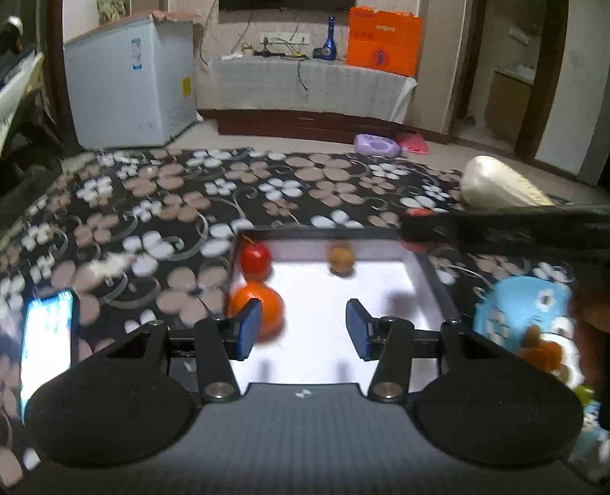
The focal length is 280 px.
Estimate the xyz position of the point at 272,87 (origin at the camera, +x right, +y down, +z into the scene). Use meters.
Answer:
(-0.189, -0.898, 1.502)

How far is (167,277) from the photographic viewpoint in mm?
260

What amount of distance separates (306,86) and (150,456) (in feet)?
5.653

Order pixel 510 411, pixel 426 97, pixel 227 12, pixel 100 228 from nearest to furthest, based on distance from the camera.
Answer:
pixel 510 411 < pixel 100 228 < pixel 227 12 < pixel 426 97

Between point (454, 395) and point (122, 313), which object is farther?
point (122, 313)

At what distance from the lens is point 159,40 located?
3.849ft

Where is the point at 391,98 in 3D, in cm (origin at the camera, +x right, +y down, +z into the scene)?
(51.1, -83.2, 148.0)

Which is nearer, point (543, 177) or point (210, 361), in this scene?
point (210, 361)

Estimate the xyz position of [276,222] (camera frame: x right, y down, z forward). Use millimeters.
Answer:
(-33, -20, 336)

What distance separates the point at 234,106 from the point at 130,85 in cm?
69.2

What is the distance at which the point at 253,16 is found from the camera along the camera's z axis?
4.977 ft

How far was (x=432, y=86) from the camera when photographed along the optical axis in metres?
1.718

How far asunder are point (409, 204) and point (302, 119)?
1433 mm

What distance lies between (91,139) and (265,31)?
144.6 centimetres

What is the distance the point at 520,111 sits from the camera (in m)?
2.074

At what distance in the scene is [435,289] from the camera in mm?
224

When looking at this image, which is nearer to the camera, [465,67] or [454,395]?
[454,395]

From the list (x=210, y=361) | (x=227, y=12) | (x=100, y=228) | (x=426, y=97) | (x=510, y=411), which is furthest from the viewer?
(x=426, y=97)

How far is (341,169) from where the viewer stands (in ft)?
1.490

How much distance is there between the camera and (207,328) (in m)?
0.092

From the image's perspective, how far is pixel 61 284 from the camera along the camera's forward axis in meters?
0.232

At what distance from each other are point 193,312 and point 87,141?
208.5cm

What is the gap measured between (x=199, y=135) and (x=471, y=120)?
9.902 feet
